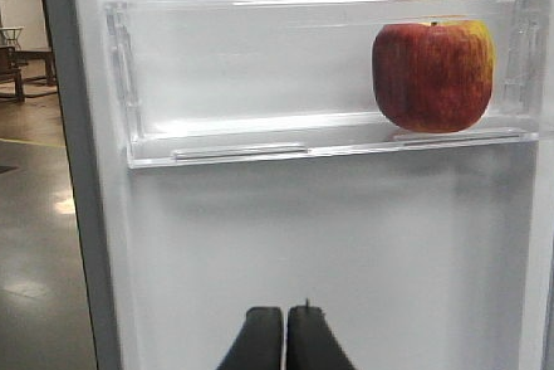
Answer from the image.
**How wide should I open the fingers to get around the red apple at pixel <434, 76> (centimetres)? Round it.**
About 7 cm across.

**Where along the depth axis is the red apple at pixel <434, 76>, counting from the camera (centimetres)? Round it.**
The red apple at pixel <434, 76> sits about 37 cm away.

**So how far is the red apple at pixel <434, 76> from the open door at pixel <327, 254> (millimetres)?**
Best guess: 172 mm.

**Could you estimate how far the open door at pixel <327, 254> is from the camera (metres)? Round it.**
0.48 m, roughly.

